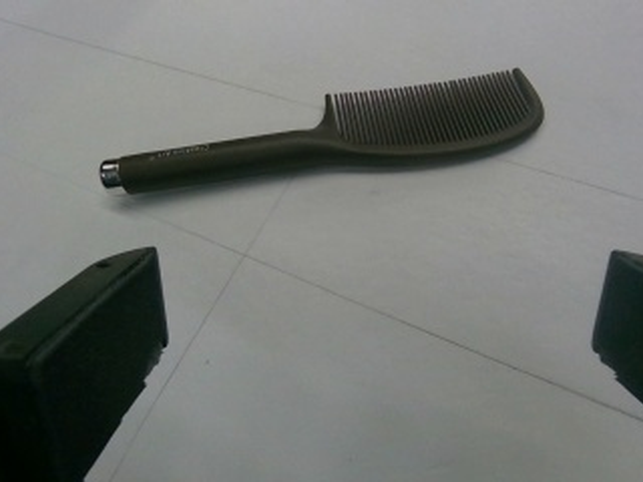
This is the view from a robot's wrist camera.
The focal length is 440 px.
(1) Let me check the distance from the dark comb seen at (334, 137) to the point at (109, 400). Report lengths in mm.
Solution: about 164 millimeters
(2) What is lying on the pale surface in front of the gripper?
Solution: A dark comb
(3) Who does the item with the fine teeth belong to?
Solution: I can't tell from the photo who owns it.
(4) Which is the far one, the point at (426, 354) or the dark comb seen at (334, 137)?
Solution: the dark comb seen at (334, 137)
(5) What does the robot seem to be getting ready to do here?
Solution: Pick up the comb
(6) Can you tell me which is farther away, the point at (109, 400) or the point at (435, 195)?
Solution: the point at (435, 195)
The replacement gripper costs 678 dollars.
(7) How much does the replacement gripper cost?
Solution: 678 dollars
